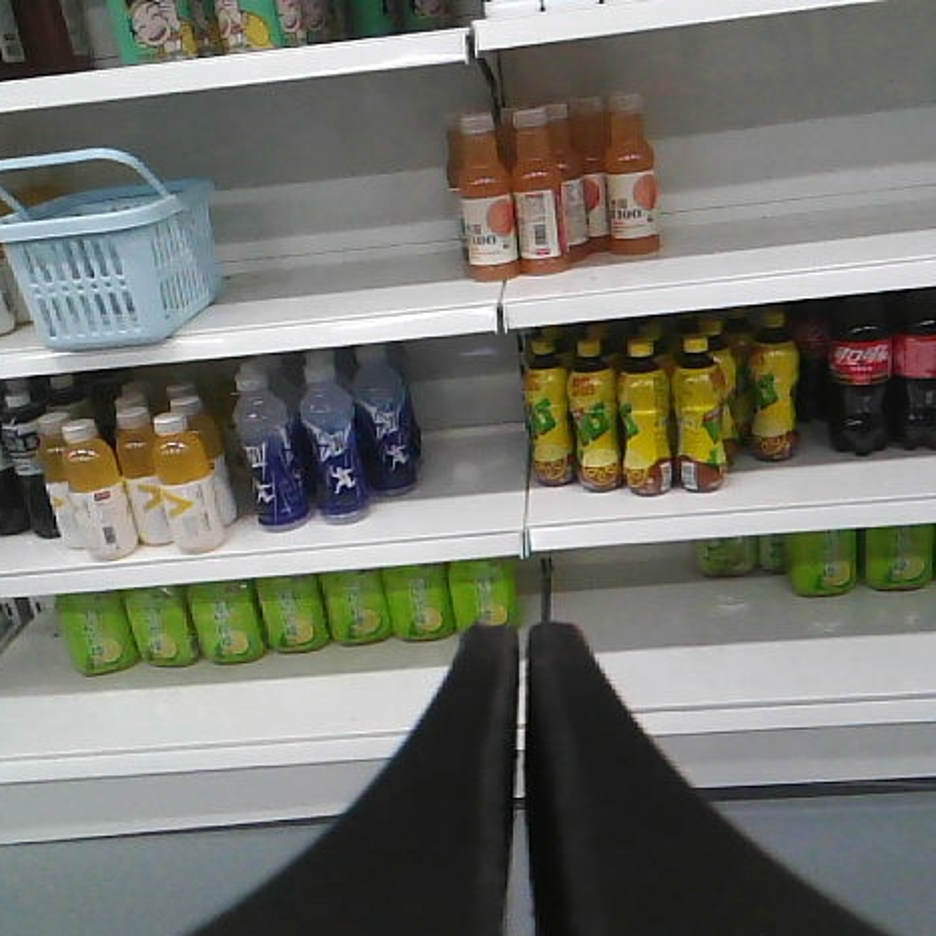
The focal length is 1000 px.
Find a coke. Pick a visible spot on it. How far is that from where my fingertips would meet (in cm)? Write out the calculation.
Where the fingertips would meet: at (517, 700), depth ≈ 12.0 cm
Coke: at (860, 325), depth ≈ 129.2 cm
Ahead = object depth − fingertip depth = 129.2 − 12.0 = 117.2 cm
Right of the fingertips ≈ 44.4 cm
Down from the fingertips ≈ -19.3 cm
Total distance = √(ahead² + right² + down²) = √(117.2² + 44.4² + (-19.3)²) = 126.8 cm
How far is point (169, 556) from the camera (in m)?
1.31
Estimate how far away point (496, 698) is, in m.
0.10
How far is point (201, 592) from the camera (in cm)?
146.7
